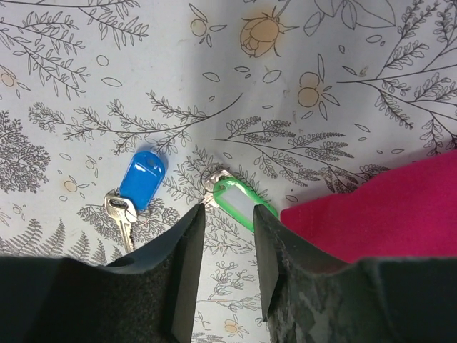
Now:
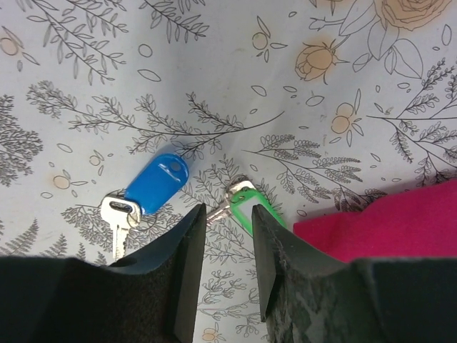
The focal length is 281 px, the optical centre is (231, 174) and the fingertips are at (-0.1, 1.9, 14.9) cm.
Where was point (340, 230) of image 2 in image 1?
[330, 213]
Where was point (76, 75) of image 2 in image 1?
[57, 93]
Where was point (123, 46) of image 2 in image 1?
[85, 60]
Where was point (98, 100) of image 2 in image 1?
[78, 111]
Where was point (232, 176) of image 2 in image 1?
[209, 166]
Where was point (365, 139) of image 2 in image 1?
[344, 109]
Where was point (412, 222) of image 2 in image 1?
[417, 199]
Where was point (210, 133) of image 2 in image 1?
[177, 126]
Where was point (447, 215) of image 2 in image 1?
out of view
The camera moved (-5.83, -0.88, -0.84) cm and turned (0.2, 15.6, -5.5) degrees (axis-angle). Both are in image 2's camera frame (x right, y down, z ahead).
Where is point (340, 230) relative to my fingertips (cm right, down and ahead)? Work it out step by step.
Match in image 1: (330, 213)
Lens distortion: small
Corrected for the turn = (330, 213) rotated by (-0.2, -15.6, 5.5) degrees = (246, 217)
Shift in x = 246 − 340 = -94 px
Pixels from centre = 246 − 231 = 15 px
Depth = (focal length × move right − pixels from centre × move ahead) / shift = (281 × (-5.83) − 15 × (-0.84)) / (-94) = (-1638.23 − (-12.6)) / (-94) = -1625.63 / (-94) = 17.3 cm
Right of the camera = (x − centre x) × depth / focal length = (340 − 231) × 17.3 / 281 = 6.7 cm
Down from the camera = (y − centre y) × depth / focal length = (230 − 174) × 17.3 / 281 = 3.4 cm
Offset = (right, down, depth) − fingertips = (6.7, 3.4, 17.3) − (-0.1, 1.9, 14.9) = (6.8, 1.5, 2.4) cm
Would closing now pinch that exact spot? no
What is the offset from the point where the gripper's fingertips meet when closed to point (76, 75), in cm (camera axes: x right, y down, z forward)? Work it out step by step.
Match in image 1: (57, 93)
Lens distortion: small
Corrected for the turn = (57, 93) rotated by (-0.2, -15.6, 5.5) degrees = (-62, 49)
Shift in x = -62 − 76 = -138 px
Pixels from centre = -62 − 231 = -293 px
Depth = (focal length × move right − pixels from centre × move ahead) / shift = (281 × (-5.83) − (-293) × (-0.84)) / (-138) = (-1638.23 − 246.12) / (-138) = -1884.35 / (-138) = 13.7 cm
Right of the camera ≈ -7.7 cm
Down from the camera ≈ -4.9 cm
Offset = (right, down, depth) − fingertips = (-7.7, -4.9, 13.7) − (-0.1, 1.9, 14.9) = (-7.6, -6.8, -1.2) cm
Would closing now pinch that exact spot? no
